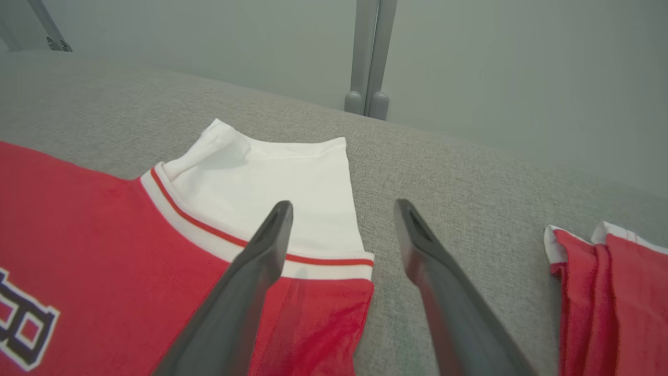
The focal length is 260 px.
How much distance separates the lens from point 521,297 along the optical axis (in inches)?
5.53

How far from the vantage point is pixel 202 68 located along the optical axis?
2.152 ft

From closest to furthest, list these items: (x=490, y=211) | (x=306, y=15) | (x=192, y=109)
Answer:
1. (x=490, y=211)
2. (x=192, y=109)
3. (x=306, y=15)

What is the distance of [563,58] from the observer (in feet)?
1.332

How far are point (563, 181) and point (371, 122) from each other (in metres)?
0.177

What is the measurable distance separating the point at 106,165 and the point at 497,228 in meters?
0.286

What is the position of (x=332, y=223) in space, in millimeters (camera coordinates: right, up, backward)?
(-1, -23, -161)

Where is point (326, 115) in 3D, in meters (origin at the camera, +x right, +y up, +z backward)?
(-0.008, 0.074, -0.270)

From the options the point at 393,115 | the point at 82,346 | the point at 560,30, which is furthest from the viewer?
the point at 393,115

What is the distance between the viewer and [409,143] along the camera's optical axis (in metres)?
0.242

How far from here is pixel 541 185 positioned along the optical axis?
21.1cm

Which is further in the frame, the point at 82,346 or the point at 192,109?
the point at 192,109

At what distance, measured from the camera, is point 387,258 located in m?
0.151

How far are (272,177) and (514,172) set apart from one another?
0.205m

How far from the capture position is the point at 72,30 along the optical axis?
72.1 centimetres

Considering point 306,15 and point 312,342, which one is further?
point 306,15

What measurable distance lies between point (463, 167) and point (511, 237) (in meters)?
0.072

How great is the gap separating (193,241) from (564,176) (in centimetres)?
29.7

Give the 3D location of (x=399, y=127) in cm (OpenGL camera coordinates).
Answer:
(6.6, 6.0, -26.3)

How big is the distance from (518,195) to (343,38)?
438 mm

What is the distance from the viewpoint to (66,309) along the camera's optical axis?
0.378ft

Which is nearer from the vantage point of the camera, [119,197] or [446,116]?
[119,197]

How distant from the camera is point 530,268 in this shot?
0.503ft
